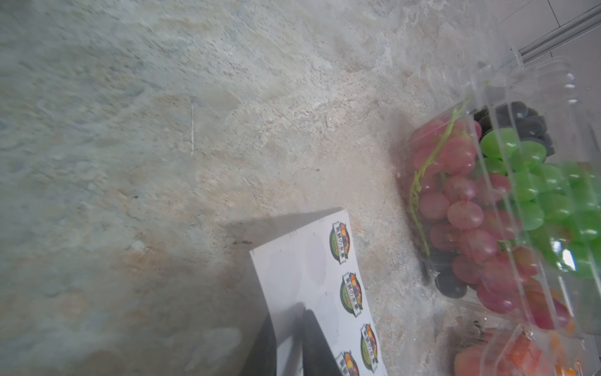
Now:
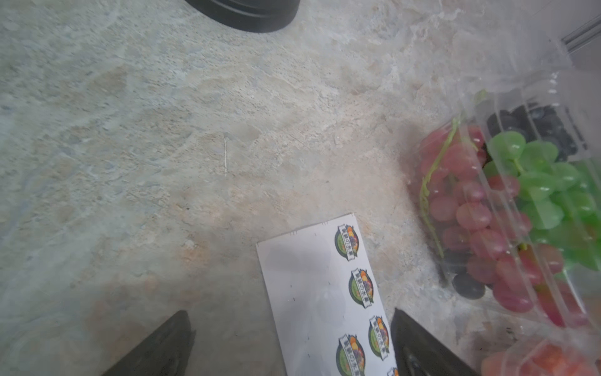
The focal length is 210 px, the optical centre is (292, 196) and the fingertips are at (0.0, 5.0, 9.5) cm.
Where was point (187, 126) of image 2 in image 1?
[137, 80]
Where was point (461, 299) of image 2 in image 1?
[441, 297]
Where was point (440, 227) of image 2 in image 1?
[428, 224]
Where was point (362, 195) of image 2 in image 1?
[353, 187]
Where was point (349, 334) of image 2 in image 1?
[344, 351]
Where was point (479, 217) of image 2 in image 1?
[472, 217]
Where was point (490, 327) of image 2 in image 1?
[461, 322]
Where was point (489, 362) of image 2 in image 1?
[464, 358]
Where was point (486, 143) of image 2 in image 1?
[480, 139]
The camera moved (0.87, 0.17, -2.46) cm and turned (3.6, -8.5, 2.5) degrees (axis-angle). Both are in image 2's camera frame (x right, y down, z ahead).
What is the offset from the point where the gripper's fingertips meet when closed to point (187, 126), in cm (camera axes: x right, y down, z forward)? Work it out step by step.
Same point in image 1: (137, 80)
Lens distortion: small
Without the rotation = (137, 80) rotated by (-3.6, 8.5, -2.5) degrees = (180, 111)
Disparity in y = 111 - 126 = -15 px
Pixels from centre = 111 - 196 = -85 px
Depth = (focal length × move down - pixels from centre × move ahead) / disparity = (210 × 0.17 - (-85) × (-2.46)) / (-15) = (35.7 - 209.1) / (-15) = -173.4 / (-15) = 11.6 cm
Right of the camera ≈ -5.7 cm
Down from the camera ≈ -3.6 cm
From the fingertips = (right, down, depth) - fingertips = (-5.7, -3.6, 11.6) - (0.0, 5.0, 9.5) = (-5.7, -8.6, 2.1) cm
Between the fingers? no
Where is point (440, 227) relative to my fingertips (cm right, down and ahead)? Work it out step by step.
Same point in image 1: (428, 224)
Lens distortion: small
Without the rotation = (428, 224) rotated by (-3.6, 8.5, -2.5) degrees = (481, 234)
Disparity in x = 481 - 440 = 41 px
Pixels from centre = 481 - 292 = 189 px
Depth = (focal length × move right - pixels from centre × move ahead) / disparity = (210 × 0.87 - 189 × (-2.46)) / 41 = (182.7 - (-464.94)) / 41 = 647.64 / 41 = 15.8 cm
Right of the camera ≈ 11.2 cm
Down from the camera ≈ 2.1 cm
From the fingertips = (right, down, depth) - fingertips = (11.2, 2.1, 15.8) - (0.0, 5.0, 9.5) = (11.2, -2.9, 6.3) cm
Between the fingers? no
